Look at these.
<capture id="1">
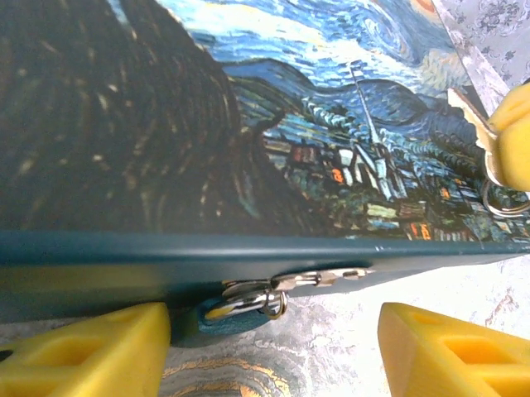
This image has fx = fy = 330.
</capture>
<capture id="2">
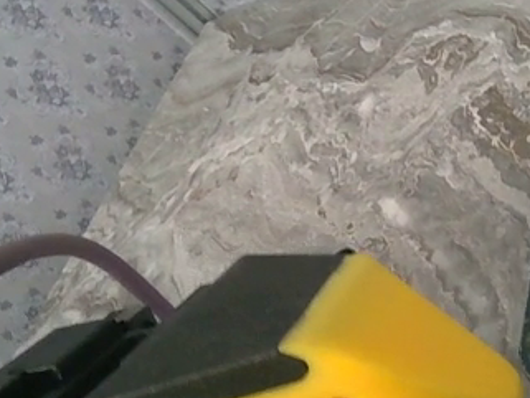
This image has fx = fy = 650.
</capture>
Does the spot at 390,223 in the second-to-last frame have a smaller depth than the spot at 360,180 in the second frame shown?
yes
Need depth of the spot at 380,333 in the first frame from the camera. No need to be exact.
0.09 m
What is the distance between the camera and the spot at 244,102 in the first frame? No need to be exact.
0.06 m
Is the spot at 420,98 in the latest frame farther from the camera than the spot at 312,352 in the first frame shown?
yes
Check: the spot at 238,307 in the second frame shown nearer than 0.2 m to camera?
yes
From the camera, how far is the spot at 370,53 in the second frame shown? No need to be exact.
0.50 m
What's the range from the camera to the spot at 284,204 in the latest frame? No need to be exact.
0.48 m
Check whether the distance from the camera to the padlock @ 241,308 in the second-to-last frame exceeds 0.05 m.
yes
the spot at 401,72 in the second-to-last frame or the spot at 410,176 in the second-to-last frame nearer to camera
the spot at 410,176 in the second-to-last frame
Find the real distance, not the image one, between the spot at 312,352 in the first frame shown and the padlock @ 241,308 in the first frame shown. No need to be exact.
0.06 m
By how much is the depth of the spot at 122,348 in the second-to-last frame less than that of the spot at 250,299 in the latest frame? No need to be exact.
0.05 m
